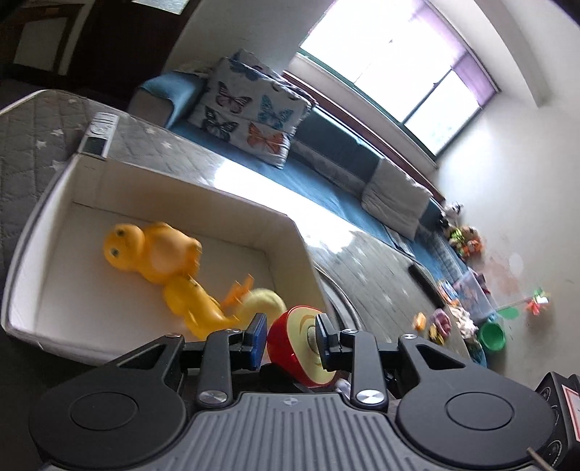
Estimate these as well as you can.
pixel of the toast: no toast visible
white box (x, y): 282,232
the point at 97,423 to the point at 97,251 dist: 232 millimeters
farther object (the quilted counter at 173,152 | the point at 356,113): the point at 356,113
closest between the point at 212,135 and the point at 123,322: the point at 123,322
